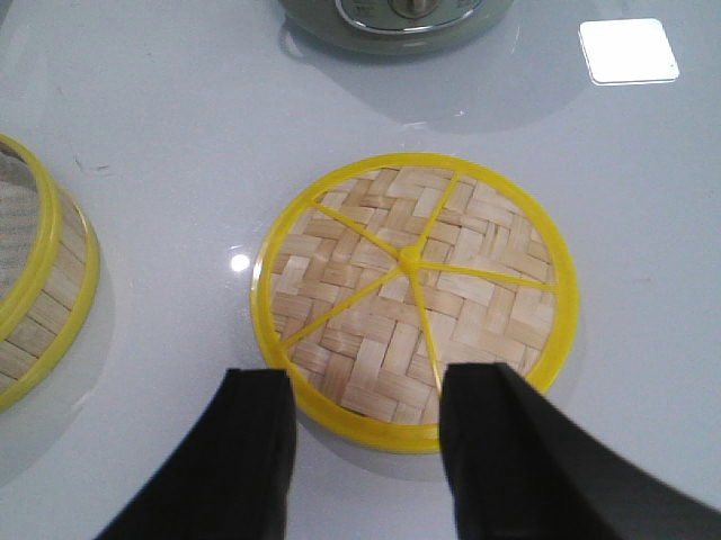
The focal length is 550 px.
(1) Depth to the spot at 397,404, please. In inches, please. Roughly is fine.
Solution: 13
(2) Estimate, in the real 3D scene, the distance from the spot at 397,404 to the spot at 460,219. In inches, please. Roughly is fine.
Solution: 5
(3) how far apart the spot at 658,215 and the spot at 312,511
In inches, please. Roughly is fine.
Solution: 13
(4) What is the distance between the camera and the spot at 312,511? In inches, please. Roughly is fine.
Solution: 13
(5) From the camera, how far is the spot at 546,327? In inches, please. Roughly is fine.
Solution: 14
